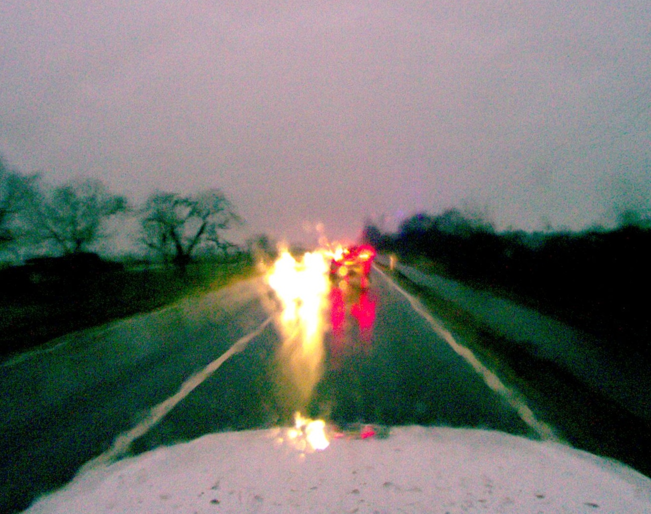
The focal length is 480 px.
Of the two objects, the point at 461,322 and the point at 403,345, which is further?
the point at 461,322

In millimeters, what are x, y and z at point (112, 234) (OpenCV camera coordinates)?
(-19238, -2076, 44540)

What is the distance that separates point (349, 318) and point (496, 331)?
10.0 metres

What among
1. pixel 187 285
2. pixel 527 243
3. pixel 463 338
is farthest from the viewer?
pixel 187 285

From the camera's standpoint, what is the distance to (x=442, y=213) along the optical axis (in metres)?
53.5

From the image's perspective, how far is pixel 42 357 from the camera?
26.9ft

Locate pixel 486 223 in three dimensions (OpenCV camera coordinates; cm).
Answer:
(831, -169, 2409)

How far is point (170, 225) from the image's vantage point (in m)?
42.2

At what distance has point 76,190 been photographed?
1645 inches

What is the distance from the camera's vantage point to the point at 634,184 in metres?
11.7

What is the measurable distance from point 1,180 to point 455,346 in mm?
37361

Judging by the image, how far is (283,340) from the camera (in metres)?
7.66

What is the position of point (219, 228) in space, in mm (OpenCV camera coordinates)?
(-9571, -2643, 44341)

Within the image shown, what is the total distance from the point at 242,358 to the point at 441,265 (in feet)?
93.1

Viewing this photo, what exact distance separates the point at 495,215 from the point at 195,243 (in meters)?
26.4

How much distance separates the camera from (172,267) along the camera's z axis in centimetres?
2535

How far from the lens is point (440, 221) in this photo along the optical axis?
54.1m

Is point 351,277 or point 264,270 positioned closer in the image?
point 351,277

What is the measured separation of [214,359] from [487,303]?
9.12m

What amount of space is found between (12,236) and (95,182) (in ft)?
37.3

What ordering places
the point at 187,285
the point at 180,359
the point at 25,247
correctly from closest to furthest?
the point at 180,359, the point at 187,285, the point at 25,247

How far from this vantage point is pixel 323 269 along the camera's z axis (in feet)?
62.2

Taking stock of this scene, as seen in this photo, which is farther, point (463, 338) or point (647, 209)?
point (647, 209)
